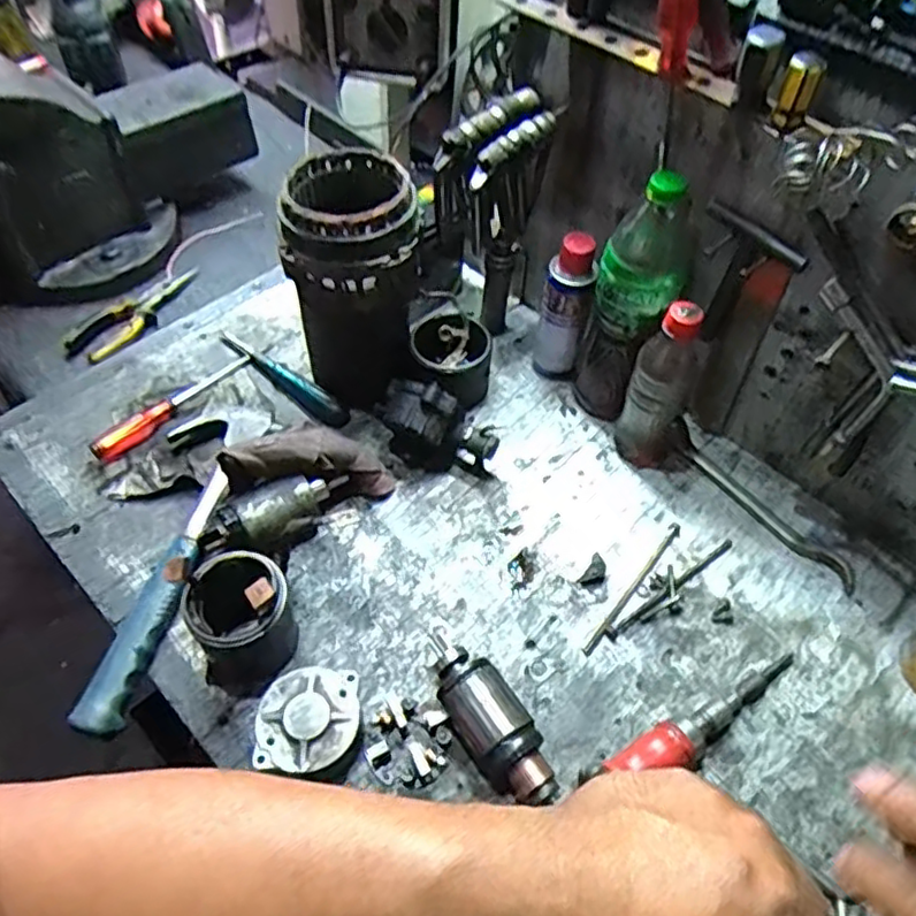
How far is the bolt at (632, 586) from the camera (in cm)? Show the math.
Edges: (679, 525), (584, 654)
Actual span parallel to the image plane ≈ 14.9 cm
Span in pixels = √((679 − 584)² + (654 − 525)²) = 160 px
Focal length ≈ 730 px
Depth = focal length × actual span ÷ span in pixels = 730 × 14.9 ÷ 160 = 68.0 cm
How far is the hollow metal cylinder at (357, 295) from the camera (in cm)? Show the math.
Edges: (350, 148), (350, 408)
Actual span parallel to the image plane ≈ 26.4 cm
Span in pixels = 408 − 148 = 260 px
Depth = focal length × actual span ÷ span in pixels = 730 × 26.4 ÷ 260 = 74.1 cm
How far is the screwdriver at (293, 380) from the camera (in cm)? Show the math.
Edges: (229, 334), (344, 426)
Actual span parallel to the image plane ≈ 16.3 cm
Span in pixels = √((344 − 229)² + (426 − 334)²) = 147 px
Depth = focal length × actual span ÷ span in pixels = 730 × 16.3 ÷ 147 = 80.9 cm
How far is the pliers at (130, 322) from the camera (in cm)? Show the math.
Edges: (65, 356), (196, 275)
Actual span parallel to the image plane ≈ 18.9 cm
Span in pixels = √((196 − 65)² + (356 − 275)²) = 154 px
Depth = focal length × actual span ÷ span in pixels = 730 × 18.9 ÷ 154 = 89.6 cm
